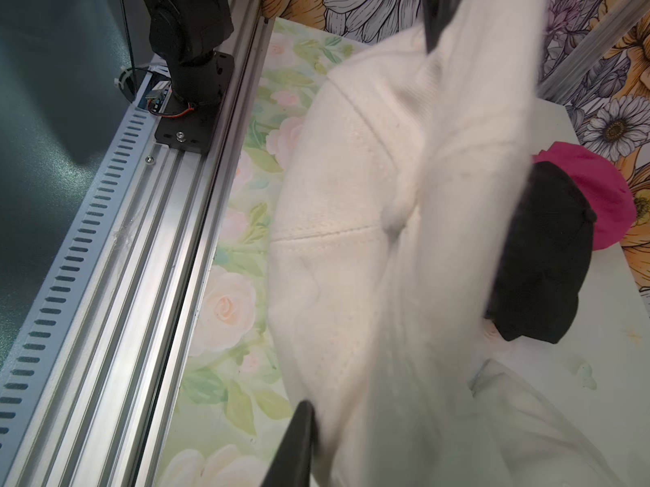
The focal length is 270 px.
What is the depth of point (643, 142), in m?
0.500
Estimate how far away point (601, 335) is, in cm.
42.5
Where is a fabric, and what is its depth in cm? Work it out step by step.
Pixel: (593, 173)
Endpoints: (560, 142), (623, 236)
Span in pixels = √((623 − 560)² + (236 − 142)²) = 113 px
Real span ≈ 18.5 cm
Distance from the camera = focal length × real span ÷ span in pixels = 270 × 18.5 ÷ 113 = 44.2 cm
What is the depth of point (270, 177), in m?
0.398
